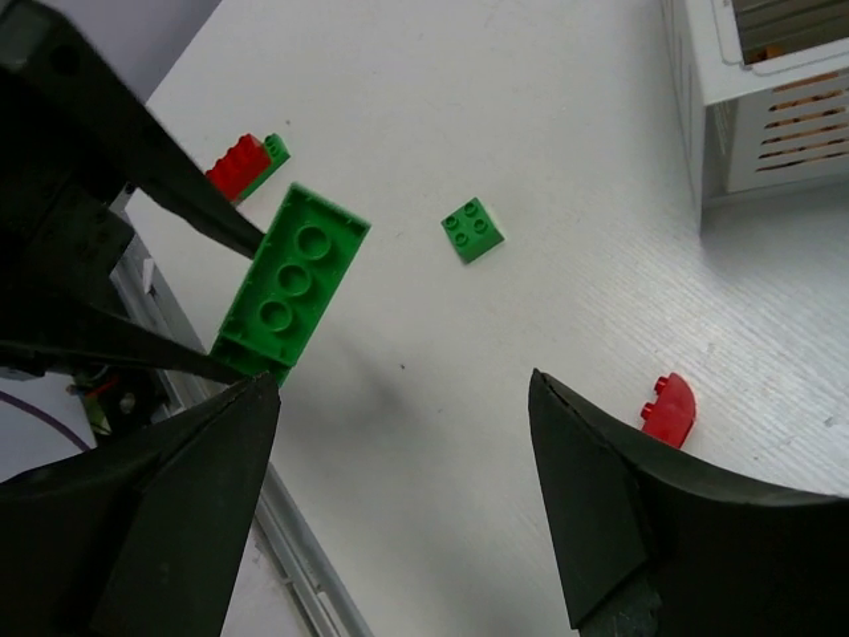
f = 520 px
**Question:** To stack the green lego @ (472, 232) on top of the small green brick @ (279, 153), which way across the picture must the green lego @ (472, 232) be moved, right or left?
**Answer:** left

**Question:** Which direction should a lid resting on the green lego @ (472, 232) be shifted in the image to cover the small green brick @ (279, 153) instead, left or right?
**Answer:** left

